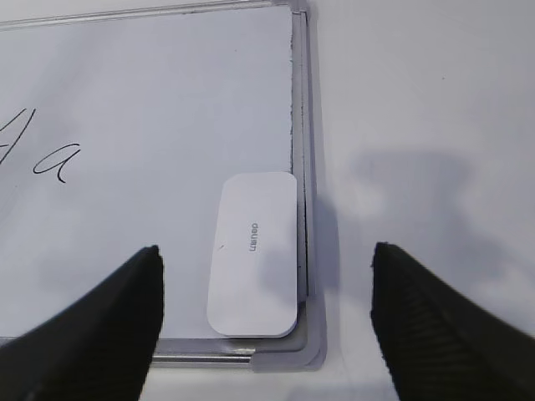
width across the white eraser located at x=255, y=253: 60 mm
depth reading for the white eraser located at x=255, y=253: 290 mm
